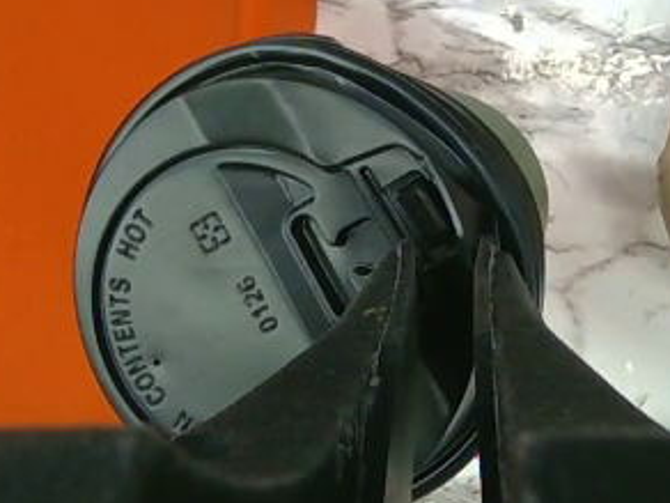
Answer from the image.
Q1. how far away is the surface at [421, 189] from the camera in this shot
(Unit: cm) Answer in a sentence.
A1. In camera coordinates, the surface at [421, 189] has a depth of 15.0 cm.

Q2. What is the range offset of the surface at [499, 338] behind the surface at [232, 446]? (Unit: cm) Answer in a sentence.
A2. In this image, the surface at [499, 338] is behind the surface at [232, 446] by roughly 2.6 cm.

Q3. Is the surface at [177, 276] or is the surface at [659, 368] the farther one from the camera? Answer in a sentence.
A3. Out of the surface at [177, 276] and the surface at [659, 368], the one further from the camera is the surface at [659, 368].

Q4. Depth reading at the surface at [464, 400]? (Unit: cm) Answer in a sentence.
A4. The camera is separated from the surface at [464, 400] by 15.2 cm.

